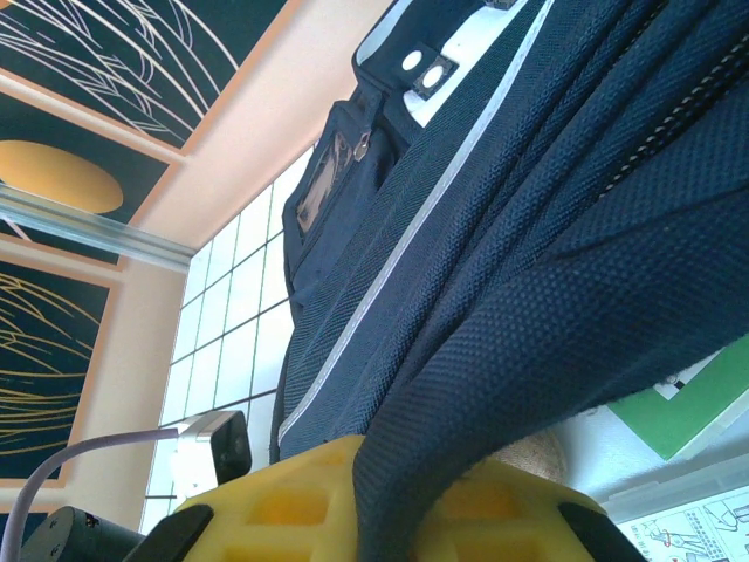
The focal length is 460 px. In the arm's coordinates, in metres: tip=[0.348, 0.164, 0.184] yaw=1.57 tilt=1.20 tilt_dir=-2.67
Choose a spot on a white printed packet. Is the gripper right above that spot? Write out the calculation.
White printed packet: pixel (691, 515)
Spot straight below the gripper: (656, 493)
Gap right in the picture ≈ 0.010 m
Gap up in the picture ≈ -0.008 m
Picture right, in the arm's axes = (cos(yaw), sin(yaw)) = (cos(1.57), sin(1.57)) = (0.001, 1.000)
Picture up, in the arm's axes = (-sin(yaw), cos(yaw)) = (-1.000, 0.001)
Move = gap right × picture right + gap up × picture up = 0.010 × (0.001, 1.000) + (-0.008) × (-1.000, 0.001) = (0.008, 0.010) m
Goal = tip + move = (0.348, 0.164) + (0.008, 0.010) = (0.356, 0.174) m
Length of the move = √(0.008² + 0.010²) = 0.013 m
Lined up (within 0.02 m)? 0.013 < 0.02, so yes
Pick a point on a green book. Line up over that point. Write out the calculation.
Green book: pixel (691, 415)
Spot straight below the gripper: (656, 493)
Gap right in the picture ≈ 0.021 m
Gap up in the picture ≈ 0.024 m
Picture right, in the arm's axes = (cos(yaw), sin(yaw)) = (cos(1.57), sin(1.57)) = (0.001, 1.000)
Picture up, in the arm's axes = (-sin(yaw), cos(yaw)) = (-1.000, 0.001)
Move = gap right × picture right + gap up × picture up = 0.021 × (0.001, 1.000) + 0.024 × (-1.000, 0.001) = (-0.024, 0.021) m
Goal = tip + move = (0.348, 0.164) + (-0.024, 0.021) = (0.324, 0.185) m
Length of the move = √((-0.024)² + 0.021²) = 0.032 m
Lined up already (within 0.02 m)? 0.032 ≥ 0.02, so no
